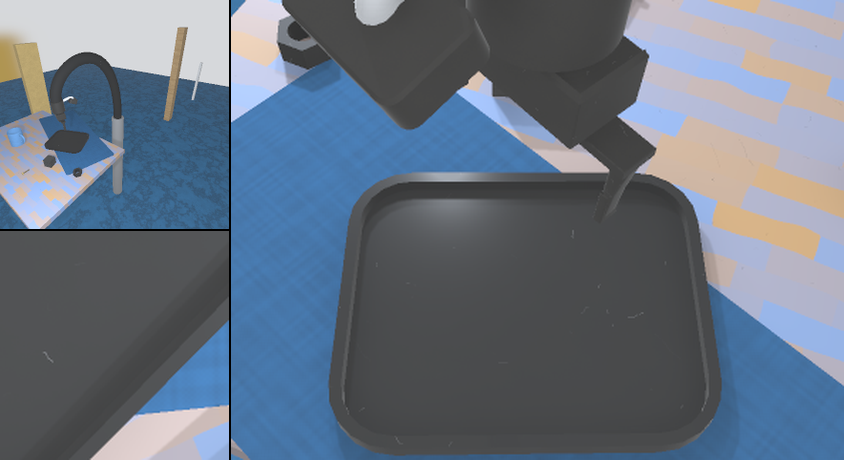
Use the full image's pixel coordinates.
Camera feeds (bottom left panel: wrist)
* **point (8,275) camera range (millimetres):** 257
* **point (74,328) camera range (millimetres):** 270
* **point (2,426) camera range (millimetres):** 284
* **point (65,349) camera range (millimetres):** 273
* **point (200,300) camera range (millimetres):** 272
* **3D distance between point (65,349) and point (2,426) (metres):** 0.05
